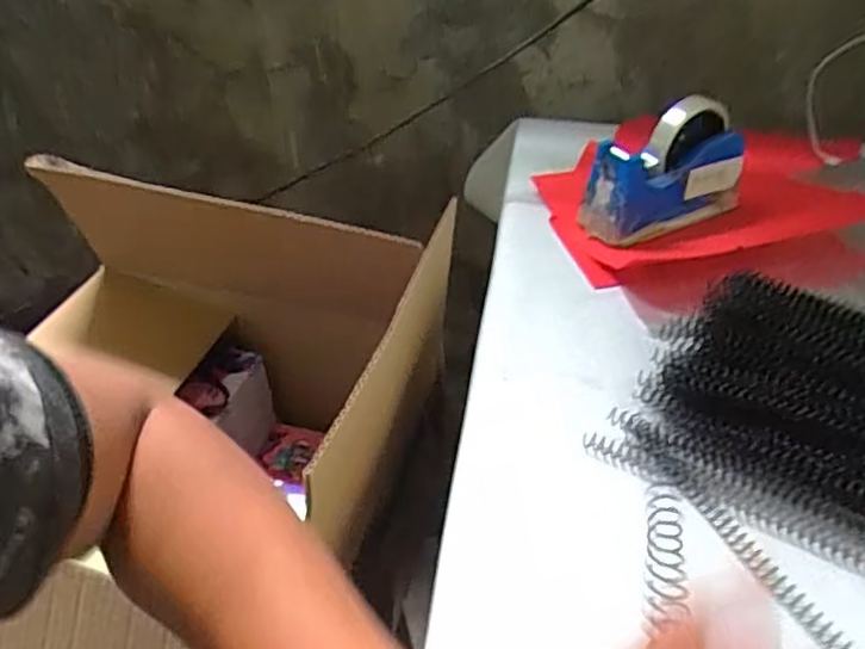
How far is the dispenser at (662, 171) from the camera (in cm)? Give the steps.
Edge pixels: (578, 222), (741, 134)
Real span ≈ 17.6 cm
Apparent span = √((741 − 578)² + (222 − 134)²) = 185 px
Focal length ≈ 730 px
Depth = focal length × real span / apparent span = 730 × 17.6 / 185 = 69.4 cm
